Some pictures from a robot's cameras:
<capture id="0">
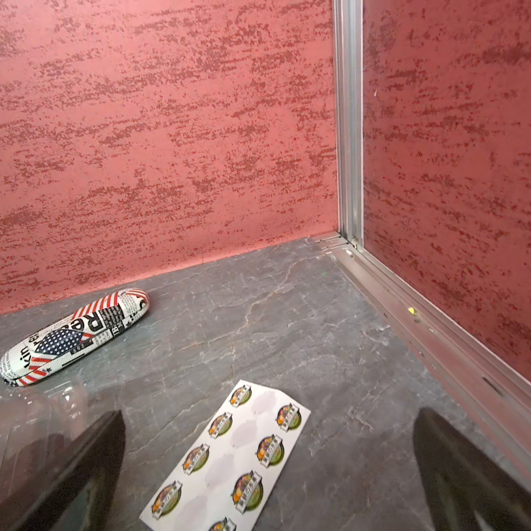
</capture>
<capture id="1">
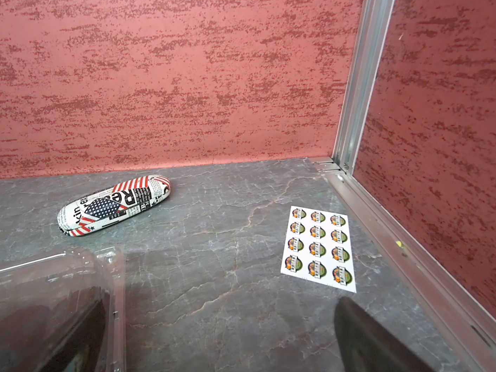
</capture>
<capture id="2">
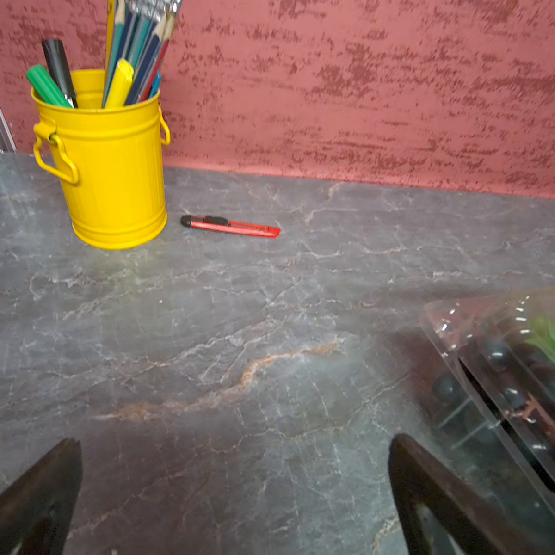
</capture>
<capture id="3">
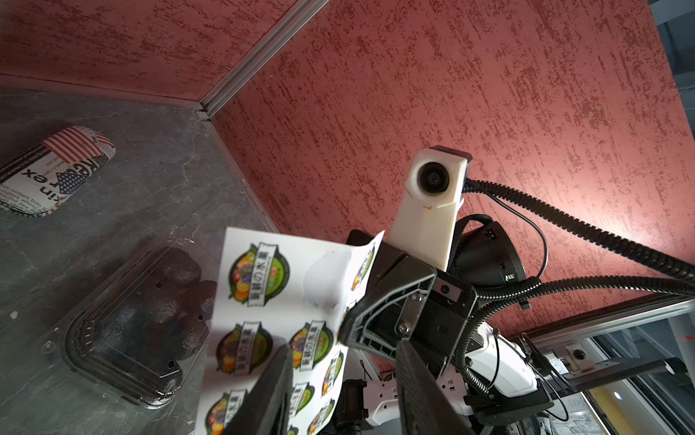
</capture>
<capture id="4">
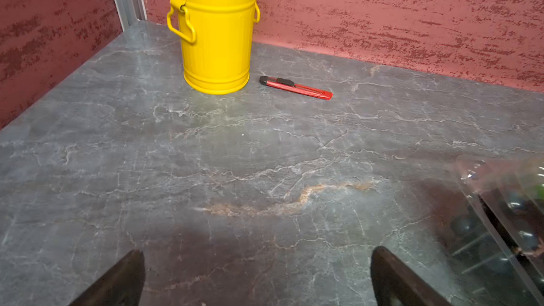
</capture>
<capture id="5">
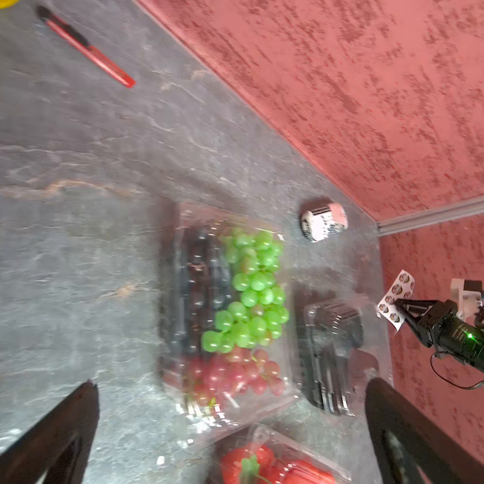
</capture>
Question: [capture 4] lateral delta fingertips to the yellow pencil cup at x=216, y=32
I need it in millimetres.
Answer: 43 mm to the left

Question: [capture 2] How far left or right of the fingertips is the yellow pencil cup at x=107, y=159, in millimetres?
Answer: 97 mm to the left

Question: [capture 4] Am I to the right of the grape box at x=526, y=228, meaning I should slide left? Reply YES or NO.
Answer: NO

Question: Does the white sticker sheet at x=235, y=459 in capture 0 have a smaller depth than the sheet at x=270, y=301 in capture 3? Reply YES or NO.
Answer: NO

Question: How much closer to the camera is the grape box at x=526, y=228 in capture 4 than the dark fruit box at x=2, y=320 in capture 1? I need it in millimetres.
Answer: 99 mm

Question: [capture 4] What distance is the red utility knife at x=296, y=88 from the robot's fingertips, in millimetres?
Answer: around 251 mm

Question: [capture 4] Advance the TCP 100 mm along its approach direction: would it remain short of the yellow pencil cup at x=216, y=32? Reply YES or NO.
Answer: YES

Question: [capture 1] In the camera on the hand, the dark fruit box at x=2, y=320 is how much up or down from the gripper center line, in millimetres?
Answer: 135 mm down

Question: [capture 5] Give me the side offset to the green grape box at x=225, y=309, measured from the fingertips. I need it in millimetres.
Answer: 7 mm to the left

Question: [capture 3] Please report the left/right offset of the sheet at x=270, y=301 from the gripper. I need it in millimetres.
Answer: 26 mm to the left

